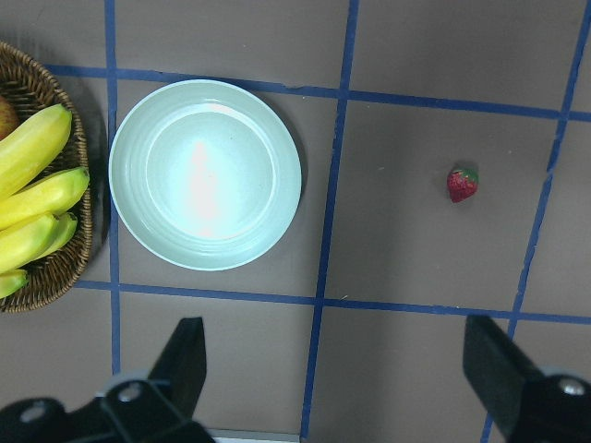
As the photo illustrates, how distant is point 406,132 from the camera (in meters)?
0.462

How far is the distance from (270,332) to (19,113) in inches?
14.13

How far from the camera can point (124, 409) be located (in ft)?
0.304

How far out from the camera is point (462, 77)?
1.470 ft

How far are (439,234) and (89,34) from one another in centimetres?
42.6

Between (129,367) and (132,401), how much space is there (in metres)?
0.490

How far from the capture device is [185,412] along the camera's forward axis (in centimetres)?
11.4

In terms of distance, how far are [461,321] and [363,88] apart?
0.300m

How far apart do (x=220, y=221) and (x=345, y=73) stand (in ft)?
0.676

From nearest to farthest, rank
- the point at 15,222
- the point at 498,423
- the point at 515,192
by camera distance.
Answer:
the point at 498,423 < the point at 15,222 < the point at 515,192

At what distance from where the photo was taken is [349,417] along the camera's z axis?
557 mm

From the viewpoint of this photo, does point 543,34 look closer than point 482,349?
No

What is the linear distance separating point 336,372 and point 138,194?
317 millimetres

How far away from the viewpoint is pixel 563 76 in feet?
1.478

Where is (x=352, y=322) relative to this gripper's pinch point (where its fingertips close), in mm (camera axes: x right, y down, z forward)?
(48, 85, 361)

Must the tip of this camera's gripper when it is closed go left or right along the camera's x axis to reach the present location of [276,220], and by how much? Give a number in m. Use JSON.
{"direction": "left", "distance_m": 0.040}

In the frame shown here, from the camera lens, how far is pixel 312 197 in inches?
18.80

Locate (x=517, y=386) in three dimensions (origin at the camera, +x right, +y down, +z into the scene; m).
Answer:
(0.054, 0.042, 0.109)

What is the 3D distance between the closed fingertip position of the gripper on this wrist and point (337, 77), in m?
0.342

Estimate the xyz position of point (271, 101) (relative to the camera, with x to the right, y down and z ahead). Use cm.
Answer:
(-3.2, -12.4, 45.0)

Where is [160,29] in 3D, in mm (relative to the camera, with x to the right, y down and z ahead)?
(-142, -190, 430)

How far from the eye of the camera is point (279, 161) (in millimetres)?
453

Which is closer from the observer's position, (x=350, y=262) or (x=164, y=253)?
(x=164, y=253)

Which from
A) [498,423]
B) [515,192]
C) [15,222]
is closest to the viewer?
[498,423]

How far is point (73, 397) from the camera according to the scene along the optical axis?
0.540 m

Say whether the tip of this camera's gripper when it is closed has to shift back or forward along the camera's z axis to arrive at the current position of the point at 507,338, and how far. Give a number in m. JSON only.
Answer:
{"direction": "back", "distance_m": 0.034}
